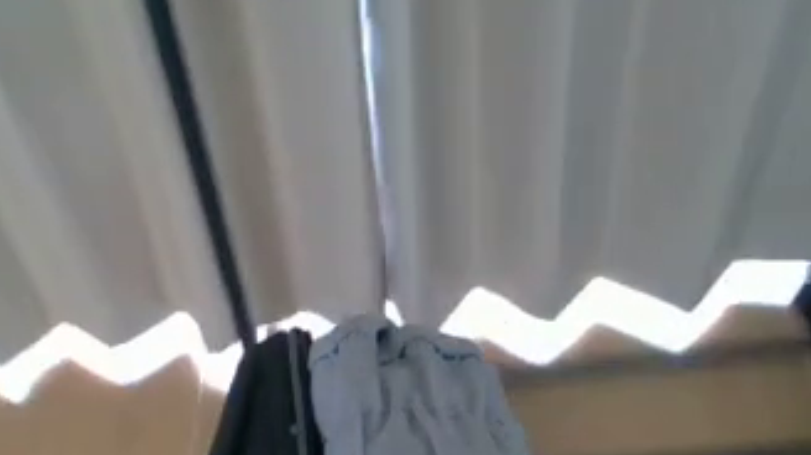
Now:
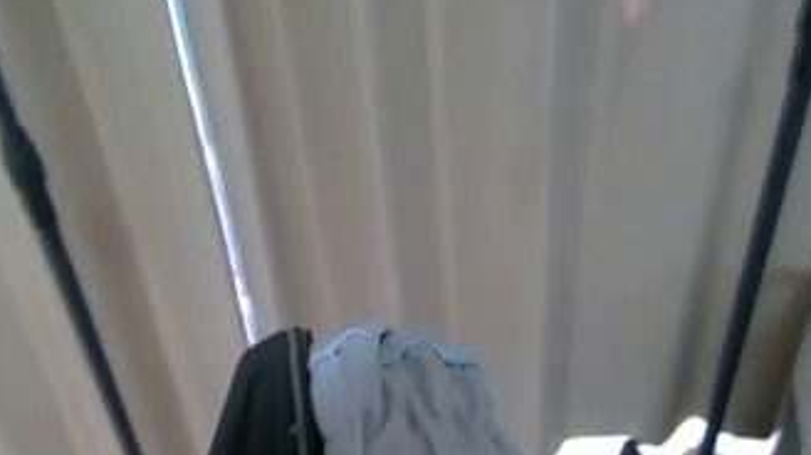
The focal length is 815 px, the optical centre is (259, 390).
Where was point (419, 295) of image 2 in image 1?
[596, 40]
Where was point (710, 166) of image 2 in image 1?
out of view
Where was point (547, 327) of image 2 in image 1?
[758, 99]
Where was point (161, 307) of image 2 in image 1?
[263, 38]
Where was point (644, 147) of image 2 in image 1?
out of view
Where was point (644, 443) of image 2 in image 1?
out of view
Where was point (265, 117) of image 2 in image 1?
out of view
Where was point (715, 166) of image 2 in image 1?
out of view
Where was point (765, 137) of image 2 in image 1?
out of view
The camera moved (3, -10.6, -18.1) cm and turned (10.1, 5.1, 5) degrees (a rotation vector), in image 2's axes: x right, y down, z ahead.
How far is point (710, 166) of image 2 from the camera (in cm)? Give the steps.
Same point in image 1: out of view, so can't triangulate
Depth by eye ≈ 100.7 cm
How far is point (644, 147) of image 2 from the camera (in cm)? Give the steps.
Same point in image 1: out of view, so can't triangulate
Depth by eye ≈ 99.6 cm
